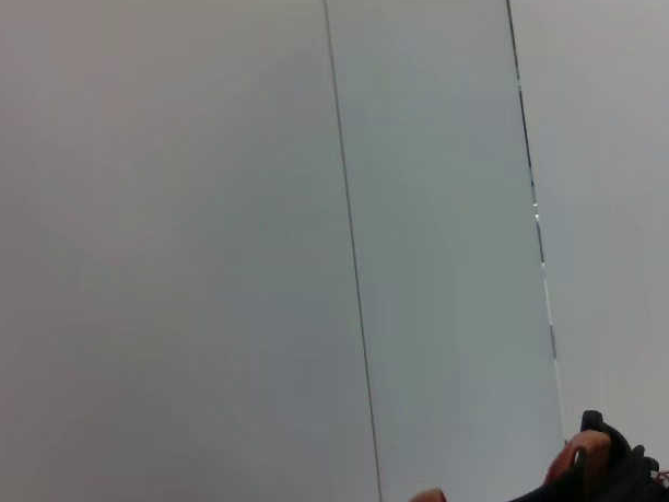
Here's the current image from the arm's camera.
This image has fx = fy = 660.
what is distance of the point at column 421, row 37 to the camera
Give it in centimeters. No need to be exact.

72

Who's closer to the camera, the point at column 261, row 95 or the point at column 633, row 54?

point at column 261, row 95

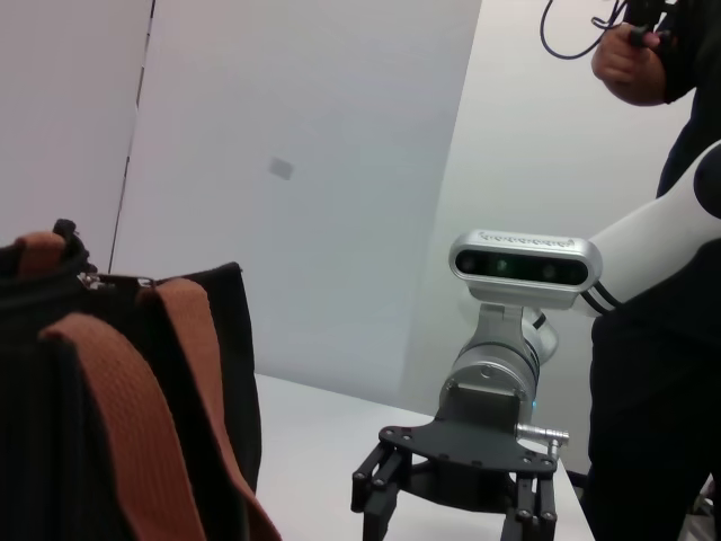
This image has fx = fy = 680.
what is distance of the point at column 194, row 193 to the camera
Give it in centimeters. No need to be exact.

88

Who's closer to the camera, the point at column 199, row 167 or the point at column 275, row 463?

point at column 275, row 463

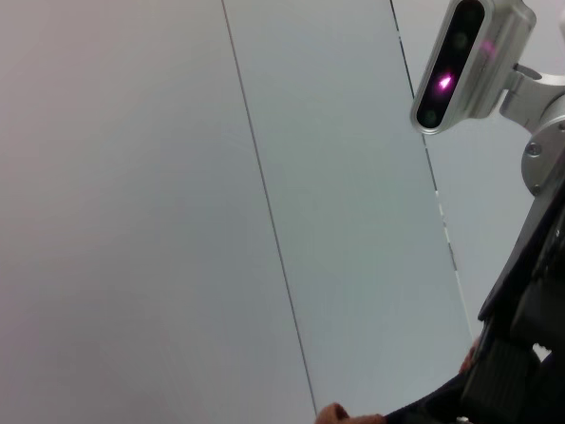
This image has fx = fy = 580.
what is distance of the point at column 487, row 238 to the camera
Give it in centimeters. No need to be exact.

87

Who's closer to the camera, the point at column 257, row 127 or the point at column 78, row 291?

point at column 78, row 291

